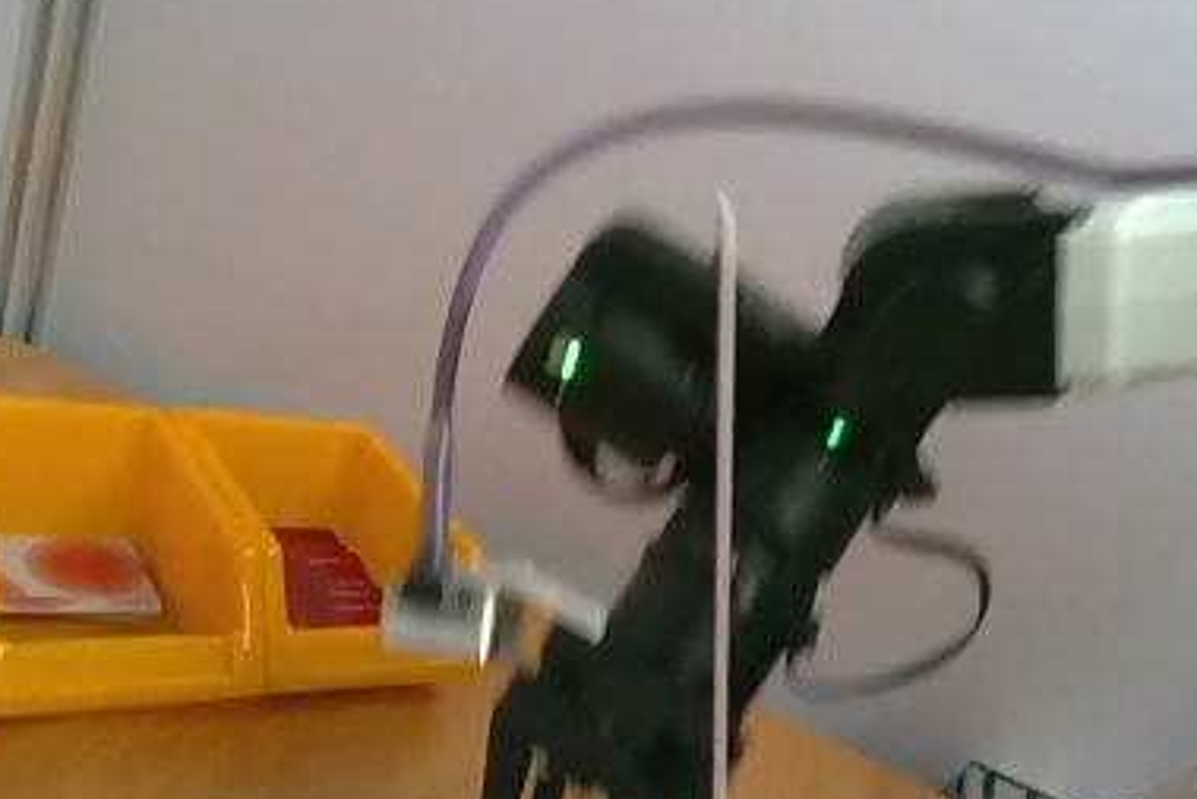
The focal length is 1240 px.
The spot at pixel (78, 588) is 0.8 inches above the table.
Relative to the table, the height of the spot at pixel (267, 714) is 0.0 inches.
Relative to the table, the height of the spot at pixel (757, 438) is 10.0 inches.
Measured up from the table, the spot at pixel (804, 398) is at 10.7 inches.
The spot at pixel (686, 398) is 10.2 inches above the table.
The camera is 14.5 inches above the table.
